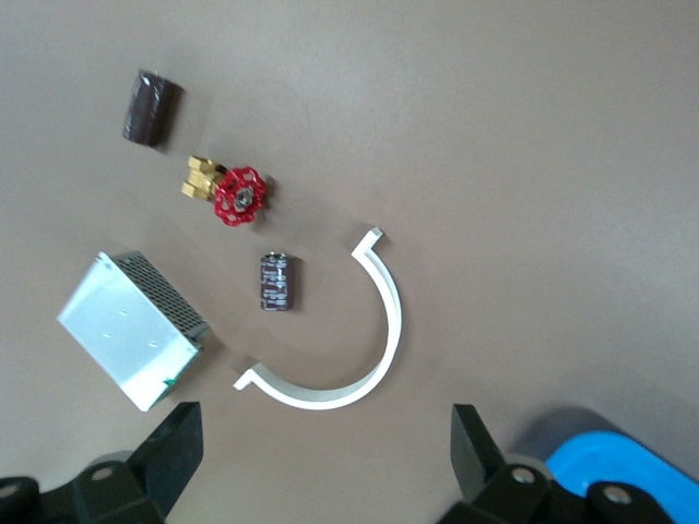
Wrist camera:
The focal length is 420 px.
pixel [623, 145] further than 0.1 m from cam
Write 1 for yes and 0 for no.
1
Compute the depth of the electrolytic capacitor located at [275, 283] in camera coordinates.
It's 0.365 m away.
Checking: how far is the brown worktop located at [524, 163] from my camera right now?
0.321 m, roughly.
